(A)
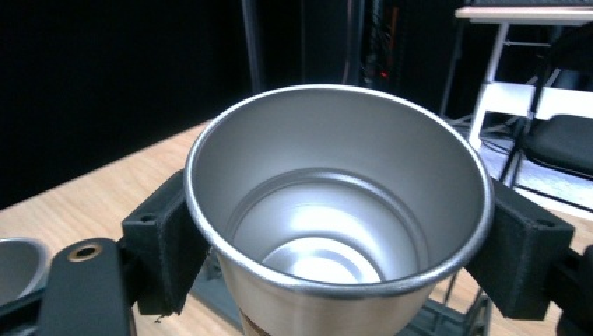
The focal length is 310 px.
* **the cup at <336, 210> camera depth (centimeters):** 12.8
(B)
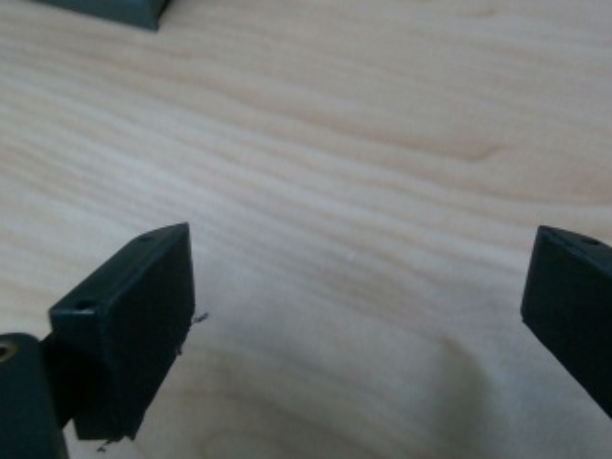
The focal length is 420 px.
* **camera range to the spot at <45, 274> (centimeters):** 12.3
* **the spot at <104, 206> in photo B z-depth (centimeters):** 13.7
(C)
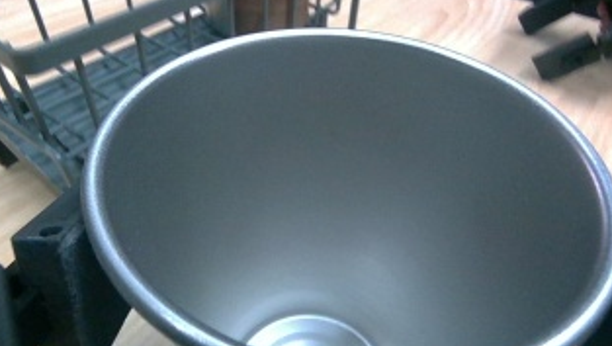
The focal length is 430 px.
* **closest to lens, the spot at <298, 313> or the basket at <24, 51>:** basket at <24, 51>
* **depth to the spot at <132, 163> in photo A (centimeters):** 52.3
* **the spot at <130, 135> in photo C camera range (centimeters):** 8.1
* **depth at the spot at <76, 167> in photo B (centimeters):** 14.5
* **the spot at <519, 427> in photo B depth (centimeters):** 10.2
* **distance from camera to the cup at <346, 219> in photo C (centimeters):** 13.7
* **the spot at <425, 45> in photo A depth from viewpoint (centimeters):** 166.9
